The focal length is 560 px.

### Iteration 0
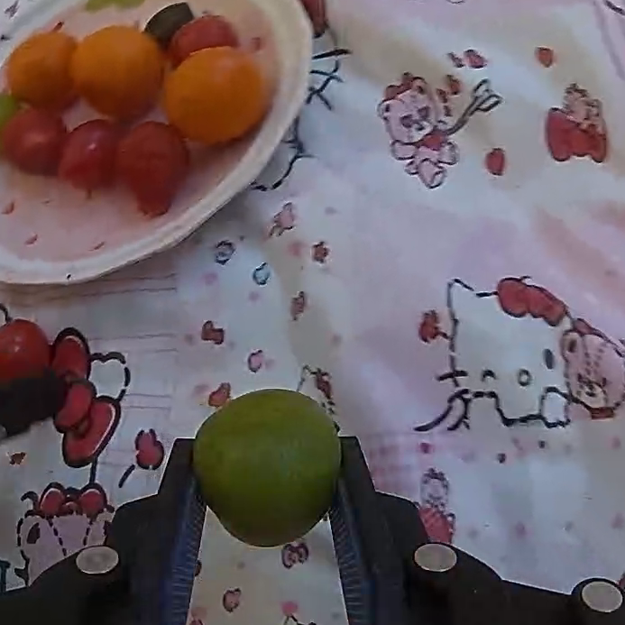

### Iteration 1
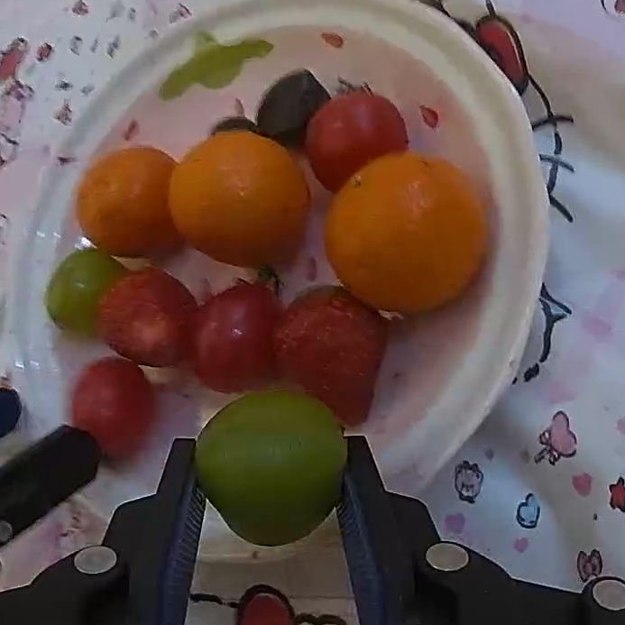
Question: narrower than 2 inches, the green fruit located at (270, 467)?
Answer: Yes

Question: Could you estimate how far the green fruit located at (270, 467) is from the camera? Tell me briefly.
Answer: That's 4.1 inches.

